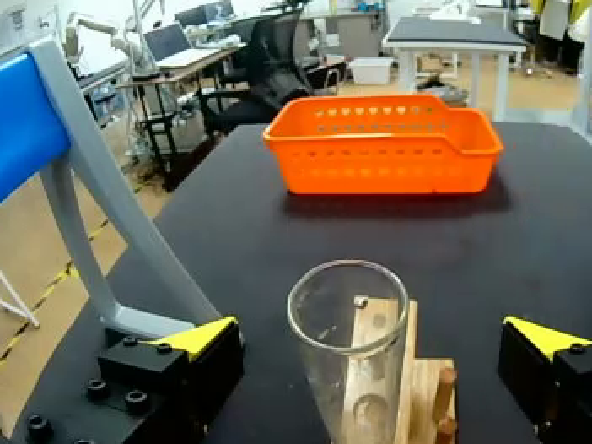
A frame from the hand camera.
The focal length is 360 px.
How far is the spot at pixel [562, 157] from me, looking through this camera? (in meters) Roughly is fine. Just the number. 0.44
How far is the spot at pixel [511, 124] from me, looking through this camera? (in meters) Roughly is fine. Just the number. 0.56
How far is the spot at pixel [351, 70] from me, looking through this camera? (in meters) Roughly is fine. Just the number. 3.41
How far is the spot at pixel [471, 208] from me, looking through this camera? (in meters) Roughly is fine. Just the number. 0.39
